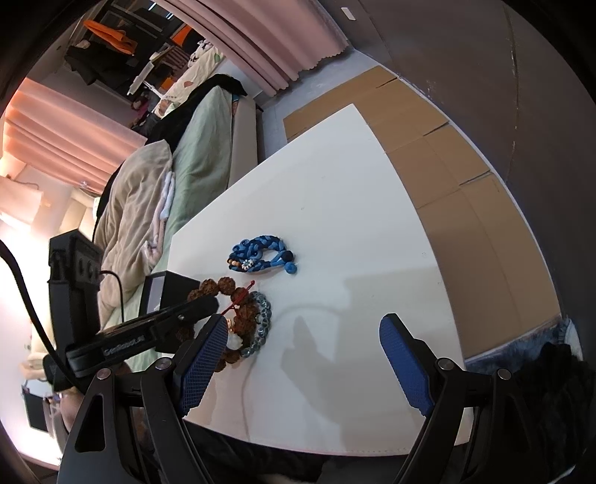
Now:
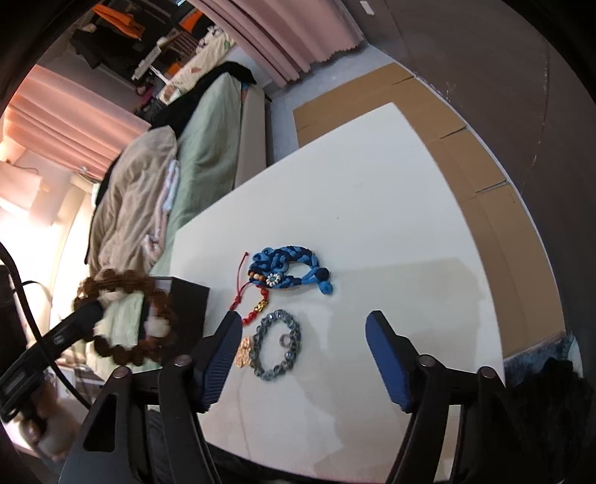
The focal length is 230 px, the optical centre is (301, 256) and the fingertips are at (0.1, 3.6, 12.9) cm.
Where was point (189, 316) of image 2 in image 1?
[182, 306]
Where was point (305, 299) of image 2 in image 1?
[274, 279]
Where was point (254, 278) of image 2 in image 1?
[232, 264]
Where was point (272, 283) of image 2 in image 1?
[246, 267]
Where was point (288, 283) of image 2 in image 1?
[260, 266]
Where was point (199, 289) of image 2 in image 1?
[192, 282]
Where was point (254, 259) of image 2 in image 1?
[234, 250]
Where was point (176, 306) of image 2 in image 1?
[169, 299]
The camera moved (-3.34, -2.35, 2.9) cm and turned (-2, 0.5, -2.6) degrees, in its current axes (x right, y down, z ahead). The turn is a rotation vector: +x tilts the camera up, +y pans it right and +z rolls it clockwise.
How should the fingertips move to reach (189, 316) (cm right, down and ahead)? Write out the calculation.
Same point in image 1: (182, 306)
Lens distortion: noticeable, but triangulation still works here
Without the rotation = (182, 306) rotated by (2, -0.5, 2.6) degrees = (178, 292)
Parallax in y = 292 - 316 = -24 px
Pixels from centre = 292 - 256 = 36 px
Depth = (focal length · move down - pixels from centre · move ahead) / parallax = (230 · (-2.35) - 36 · 2.9) / (-24) = (-540.5 - 104.4) / (-24) = -644.9 / (-24) = 26.9 cm
Right of the camera ≈ -14.7 cm
Down from the camera ≈ 7.9 cm
Offset = (right, down, depth) - fingertips = (-14.7, 7.9, 26.9) - (0.1, 3.6, 12.9) = (-14.8, 4.3, 14.0) cm
Between the fingers? no
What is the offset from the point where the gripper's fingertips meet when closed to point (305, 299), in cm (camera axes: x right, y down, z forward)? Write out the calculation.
Same point in image 1: (274, 279)
Lens distortion: small
Without the rotation = (274, 279) rotated by (2, -0.5, 2.6) degrees = (271, 270)
Parallax in x = 271 - 305 = -34 px
Pixels from centre = 271 - 301 = -30 px
Depth = (focal length · move right - pixels from centre · move ahead) / parallax = (230 · (-3.34) - (-30) · 2.9) / (-34) = (-768.2 - (-87)) / (-34) = -681.2 / (-34) = 20.0 cm
Right of the camera = (x - centre x) · depth / focal length = (305 - 301) · 20.0 / 230 = 0.3 cm
Down from the camera = (y - centre y) · depth / focal length = (299 - 256) · 20.0 / 230 = 3.7 cm
Offset = (right, down, depth) - fingertips = (0.3, 3.7, 20.0) - (0.1, 3.6, 12.9) = (0.2, 0.1, 7.1) cm
Between the fingers? no
